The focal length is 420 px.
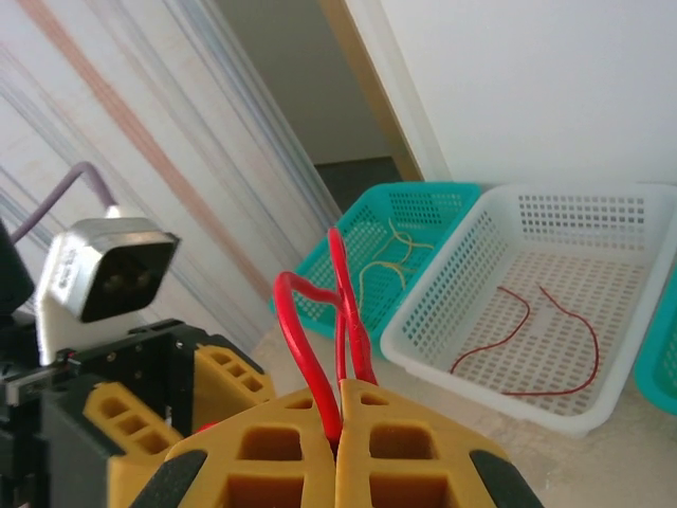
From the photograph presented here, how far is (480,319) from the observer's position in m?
0.613

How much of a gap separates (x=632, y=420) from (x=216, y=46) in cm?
86.8

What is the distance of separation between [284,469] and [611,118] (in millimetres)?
681

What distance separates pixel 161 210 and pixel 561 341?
0.679 metres

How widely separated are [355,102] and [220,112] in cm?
210.3

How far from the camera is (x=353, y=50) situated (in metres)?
0.752

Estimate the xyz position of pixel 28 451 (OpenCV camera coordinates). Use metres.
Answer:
(-0.127, 0.082, 0.171)

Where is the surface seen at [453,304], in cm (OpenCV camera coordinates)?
(17.1, 7.7, 60.9)

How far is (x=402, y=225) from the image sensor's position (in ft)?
2.843

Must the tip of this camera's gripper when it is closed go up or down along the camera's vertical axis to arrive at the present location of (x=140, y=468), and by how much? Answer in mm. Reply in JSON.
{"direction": "down", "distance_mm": 43}

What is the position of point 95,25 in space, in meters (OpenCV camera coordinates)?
(-0.389, -0.365, 0.668)

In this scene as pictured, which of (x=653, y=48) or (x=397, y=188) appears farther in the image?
(x=397, y=188)

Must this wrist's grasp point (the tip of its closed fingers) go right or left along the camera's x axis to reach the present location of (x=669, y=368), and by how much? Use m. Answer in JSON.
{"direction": "right", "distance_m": 0.305}

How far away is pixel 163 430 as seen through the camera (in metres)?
0.165

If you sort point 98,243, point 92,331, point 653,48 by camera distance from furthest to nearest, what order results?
point 653,48
point 92,331
point 98,243

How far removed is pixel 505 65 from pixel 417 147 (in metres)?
0.248

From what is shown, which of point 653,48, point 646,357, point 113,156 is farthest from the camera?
point 113,156

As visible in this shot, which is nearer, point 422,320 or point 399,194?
point 422,320

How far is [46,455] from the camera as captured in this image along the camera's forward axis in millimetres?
168

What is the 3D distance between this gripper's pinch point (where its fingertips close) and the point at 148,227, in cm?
14.8

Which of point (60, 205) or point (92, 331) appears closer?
point (92, 331)

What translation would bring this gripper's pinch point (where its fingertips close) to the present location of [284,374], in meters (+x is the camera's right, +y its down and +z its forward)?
(-0.093, 0.185, 0.649)

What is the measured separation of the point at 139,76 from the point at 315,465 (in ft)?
2.668

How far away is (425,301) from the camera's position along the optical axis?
58.1cm

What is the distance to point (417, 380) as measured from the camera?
23.47 inches

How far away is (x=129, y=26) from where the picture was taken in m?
0.702

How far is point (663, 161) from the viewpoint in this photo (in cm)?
57.3
